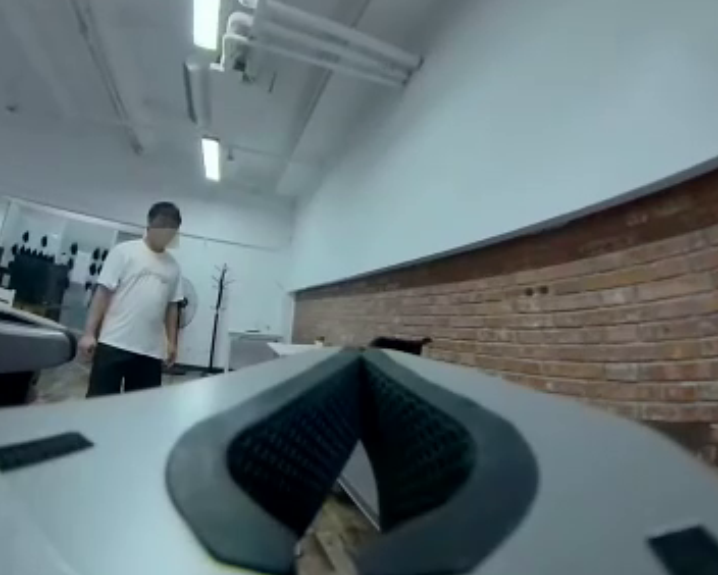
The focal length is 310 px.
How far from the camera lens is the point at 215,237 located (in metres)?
4.595

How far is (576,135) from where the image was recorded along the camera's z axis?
789 mm

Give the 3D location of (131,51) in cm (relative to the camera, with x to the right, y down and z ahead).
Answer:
(-233.1, -216.5, 203.5)

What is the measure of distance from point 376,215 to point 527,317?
51.10 inches

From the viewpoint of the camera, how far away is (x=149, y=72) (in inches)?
92.29

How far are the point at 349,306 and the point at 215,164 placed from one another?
2.508 m

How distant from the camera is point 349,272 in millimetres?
2548

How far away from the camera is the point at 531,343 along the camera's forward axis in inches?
44.67

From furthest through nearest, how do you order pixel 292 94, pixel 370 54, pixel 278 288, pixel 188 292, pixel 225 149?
pixel 278 288 > pixel 188 292 > pixel 225 149 > pixel 292 94 > pixel 370 54

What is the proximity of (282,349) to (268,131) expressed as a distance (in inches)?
94.94

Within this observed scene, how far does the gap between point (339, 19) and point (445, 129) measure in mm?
1377

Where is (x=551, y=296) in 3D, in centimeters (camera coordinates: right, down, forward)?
(70.5, 6.4, 105.5)

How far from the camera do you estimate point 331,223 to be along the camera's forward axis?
3127 mm

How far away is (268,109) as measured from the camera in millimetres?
2750

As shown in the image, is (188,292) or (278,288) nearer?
(188,292)

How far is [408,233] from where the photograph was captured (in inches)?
68.59

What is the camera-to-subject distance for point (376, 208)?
84.87 inches

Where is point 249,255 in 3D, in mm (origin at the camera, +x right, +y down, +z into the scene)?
(-1737, -454, 4779)

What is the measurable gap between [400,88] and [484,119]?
1.032 meters

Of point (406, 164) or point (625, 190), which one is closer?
point (625, 190)

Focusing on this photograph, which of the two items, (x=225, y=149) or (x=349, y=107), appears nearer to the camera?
(x=349, y=107)

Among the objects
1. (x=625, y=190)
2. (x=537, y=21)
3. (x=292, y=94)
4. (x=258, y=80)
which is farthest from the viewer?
(x=292, y=94)

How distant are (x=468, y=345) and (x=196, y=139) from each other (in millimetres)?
4248
